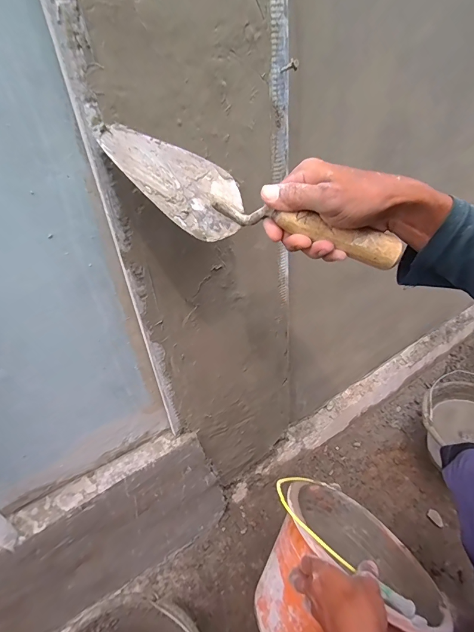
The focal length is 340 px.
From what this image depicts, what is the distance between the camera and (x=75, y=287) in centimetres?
39.9

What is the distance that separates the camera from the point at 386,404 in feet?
3.36

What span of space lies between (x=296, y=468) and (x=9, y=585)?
1.985 feet

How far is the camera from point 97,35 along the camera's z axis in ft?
0.95

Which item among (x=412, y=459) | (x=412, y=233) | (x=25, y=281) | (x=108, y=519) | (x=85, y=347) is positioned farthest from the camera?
(x=412, y=459)

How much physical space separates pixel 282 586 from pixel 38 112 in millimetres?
667

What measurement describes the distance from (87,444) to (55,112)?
1.499 feet

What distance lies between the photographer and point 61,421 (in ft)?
1.62

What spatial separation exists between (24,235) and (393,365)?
3.154ft

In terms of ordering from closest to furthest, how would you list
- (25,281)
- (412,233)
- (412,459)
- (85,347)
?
1. (412,233)
2. (25,281)
3. (85,347)
4. (412,459)

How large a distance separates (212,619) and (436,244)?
0.76 metres

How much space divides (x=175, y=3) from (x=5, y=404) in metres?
0.47

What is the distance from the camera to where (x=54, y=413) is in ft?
1.58

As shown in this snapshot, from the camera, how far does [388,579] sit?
60.5 centimetres

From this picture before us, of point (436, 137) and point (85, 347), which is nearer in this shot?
point (85, 347)

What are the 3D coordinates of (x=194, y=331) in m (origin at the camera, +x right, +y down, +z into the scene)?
(-0.063, 0.024, 0.505)

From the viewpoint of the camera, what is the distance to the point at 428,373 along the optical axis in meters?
1.08

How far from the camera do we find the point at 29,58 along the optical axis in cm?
28.9

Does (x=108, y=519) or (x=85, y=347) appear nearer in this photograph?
(x=85, y=347)

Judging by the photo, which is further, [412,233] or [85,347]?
[85,347]

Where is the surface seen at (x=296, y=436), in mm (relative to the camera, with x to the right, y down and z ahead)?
(147, 298, 838)

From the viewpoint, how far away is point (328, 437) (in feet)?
3.01

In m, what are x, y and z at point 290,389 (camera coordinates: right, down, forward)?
(0.117, 0.162, 0.744)
